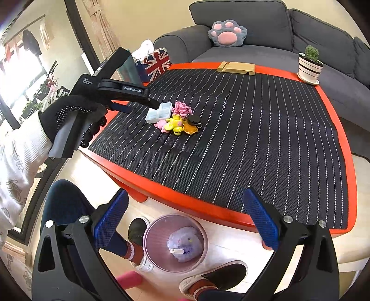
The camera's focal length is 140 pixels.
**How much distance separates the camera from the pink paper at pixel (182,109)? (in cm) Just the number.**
27.4

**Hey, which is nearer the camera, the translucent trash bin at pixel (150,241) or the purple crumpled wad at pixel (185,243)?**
translucent trash bin

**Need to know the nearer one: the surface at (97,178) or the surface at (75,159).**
surface at (97,178)

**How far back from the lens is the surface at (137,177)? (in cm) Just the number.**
22.9

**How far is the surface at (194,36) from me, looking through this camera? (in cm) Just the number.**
66.1

